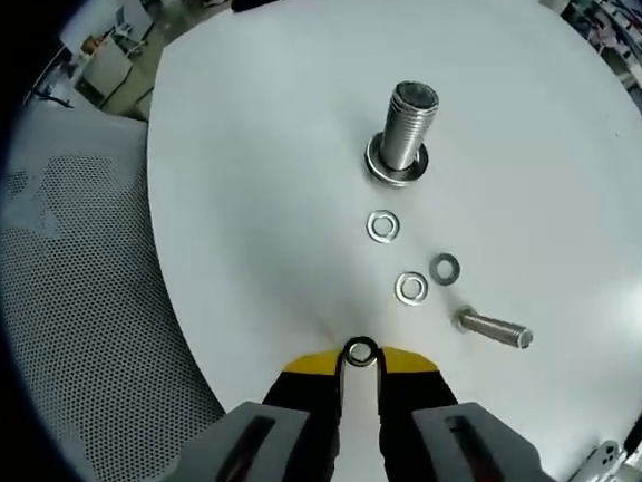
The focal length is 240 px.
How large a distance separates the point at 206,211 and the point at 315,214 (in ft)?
0.264

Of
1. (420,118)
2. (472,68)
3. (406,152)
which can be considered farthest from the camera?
(472,68)

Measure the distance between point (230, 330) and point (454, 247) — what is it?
5.98 inches

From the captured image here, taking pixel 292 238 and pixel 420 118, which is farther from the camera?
pixel 292 238

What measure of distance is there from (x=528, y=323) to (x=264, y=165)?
0.218 meters

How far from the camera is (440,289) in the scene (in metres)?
0.125

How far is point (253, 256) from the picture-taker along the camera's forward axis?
144 mm

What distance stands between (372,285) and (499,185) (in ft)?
0.381

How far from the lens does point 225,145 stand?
16.2cm

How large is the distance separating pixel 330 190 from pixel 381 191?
0.104 ft

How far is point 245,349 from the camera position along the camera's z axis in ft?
0.444

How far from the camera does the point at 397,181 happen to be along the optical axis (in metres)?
0.123

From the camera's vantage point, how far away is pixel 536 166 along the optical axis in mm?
126

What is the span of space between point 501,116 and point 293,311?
225 millimetres

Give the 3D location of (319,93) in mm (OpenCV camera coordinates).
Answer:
(-5, -116, 159)

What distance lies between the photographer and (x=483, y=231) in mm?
126

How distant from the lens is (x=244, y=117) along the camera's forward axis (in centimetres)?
16.5

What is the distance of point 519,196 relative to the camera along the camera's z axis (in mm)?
125

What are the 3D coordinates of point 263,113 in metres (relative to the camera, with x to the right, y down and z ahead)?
(-0.048, -0.100, 0.163)

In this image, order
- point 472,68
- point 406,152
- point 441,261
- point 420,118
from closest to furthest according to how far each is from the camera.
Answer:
point 420,118, point 406,152, point 441,261, point 472,68

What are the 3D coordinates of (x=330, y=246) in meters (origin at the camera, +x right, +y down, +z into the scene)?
(0.006, 0.003, 0.138)

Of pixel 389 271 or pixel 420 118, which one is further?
pixel 389 271

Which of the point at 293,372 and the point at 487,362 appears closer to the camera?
the point at 293,372
